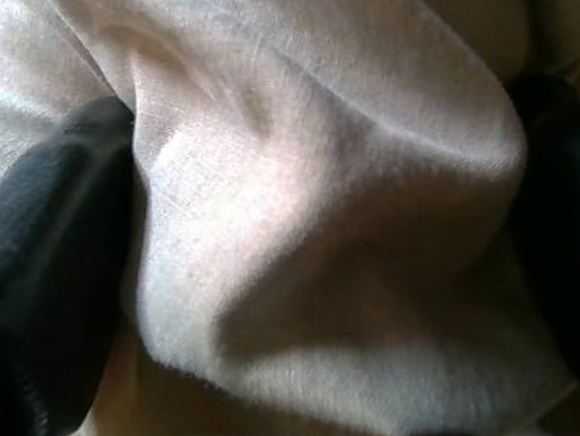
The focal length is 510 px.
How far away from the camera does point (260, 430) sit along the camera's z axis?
0.229 feet

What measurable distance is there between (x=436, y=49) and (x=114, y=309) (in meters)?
0.06

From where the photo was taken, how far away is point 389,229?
0.06 metres

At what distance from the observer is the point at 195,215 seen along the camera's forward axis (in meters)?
0.07

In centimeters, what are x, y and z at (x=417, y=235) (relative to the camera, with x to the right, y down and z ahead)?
(1.6, 0.2, 6.4)

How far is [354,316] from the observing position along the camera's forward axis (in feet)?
0.22

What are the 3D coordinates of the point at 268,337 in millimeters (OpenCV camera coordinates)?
(-3, 15, 65)

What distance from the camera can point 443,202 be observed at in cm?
6.1

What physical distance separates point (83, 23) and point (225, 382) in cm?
5.4

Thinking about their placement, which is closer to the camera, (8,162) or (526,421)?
(526,421)

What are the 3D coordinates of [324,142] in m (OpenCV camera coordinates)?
(0.004, -0.008, 0.056)

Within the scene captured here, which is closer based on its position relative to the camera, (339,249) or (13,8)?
(339,249)

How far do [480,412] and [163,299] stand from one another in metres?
0.04

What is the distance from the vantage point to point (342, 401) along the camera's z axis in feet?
0.21

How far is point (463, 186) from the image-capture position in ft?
0.20

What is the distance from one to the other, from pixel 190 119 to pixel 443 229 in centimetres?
3.7

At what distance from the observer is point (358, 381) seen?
0.212 feet

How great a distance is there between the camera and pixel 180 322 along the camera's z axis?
2.65 inches

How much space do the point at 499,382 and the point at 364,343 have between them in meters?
0.02

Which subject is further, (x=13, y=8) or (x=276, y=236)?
(x=13, y=8)

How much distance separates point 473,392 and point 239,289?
3.3 centimetres
